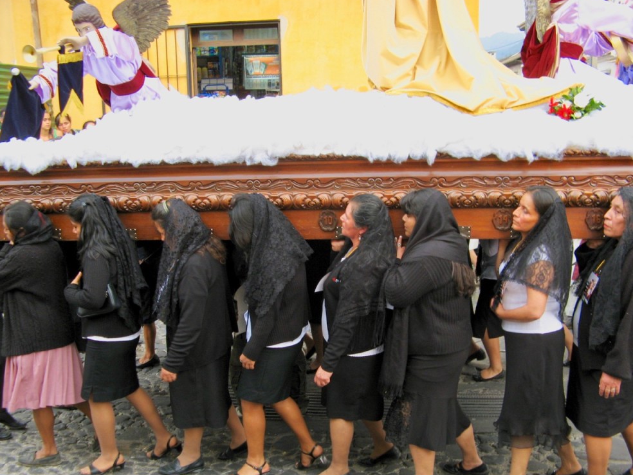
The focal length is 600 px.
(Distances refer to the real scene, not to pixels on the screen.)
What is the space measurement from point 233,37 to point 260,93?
81 centimetres

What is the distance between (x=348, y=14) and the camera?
25.5ft

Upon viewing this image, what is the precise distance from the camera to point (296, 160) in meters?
3.10

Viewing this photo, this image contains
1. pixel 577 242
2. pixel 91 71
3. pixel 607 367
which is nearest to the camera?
pixel 607 367

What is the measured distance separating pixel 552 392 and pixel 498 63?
6.32 feet

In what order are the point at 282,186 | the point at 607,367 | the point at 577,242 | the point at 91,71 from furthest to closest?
the point at 577,242
the point at 91,71
the point at 282,186
the point at 607,367

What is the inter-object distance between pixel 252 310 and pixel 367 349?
0.61 m

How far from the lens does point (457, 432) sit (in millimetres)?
2839

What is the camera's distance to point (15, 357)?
318 centimetres

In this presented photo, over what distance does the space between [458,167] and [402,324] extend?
0.89 metres

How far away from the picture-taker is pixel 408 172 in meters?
3.06

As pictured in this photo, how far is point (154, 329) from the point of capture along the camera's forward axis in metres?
4.65

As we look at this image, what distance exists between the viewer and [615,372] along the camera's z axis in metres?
2.58

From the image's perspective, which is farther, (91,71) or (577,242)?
(577,242)

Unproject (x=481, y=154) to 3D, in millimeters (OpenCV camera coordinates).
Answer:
(819, -413, 2982)

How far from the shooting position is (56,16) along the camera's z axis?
8055mm

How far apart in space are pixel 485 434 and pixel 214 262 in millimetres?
1908

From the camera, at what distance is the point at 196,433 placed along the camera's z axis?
3.16 meters

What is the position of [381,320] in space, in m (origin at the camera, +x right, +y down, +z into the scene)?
(0.31, 0.39, 2.83)

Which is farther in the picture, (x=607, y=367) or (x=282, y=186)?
(x=282, y=186)

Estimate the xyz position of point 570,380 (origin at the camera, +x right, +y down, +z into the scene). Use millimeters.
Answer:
(1225, 689, 2896)

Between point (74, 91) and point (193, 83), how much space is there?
13.0 feet

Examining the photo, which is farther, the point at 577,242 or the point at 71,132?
the point at 577,242
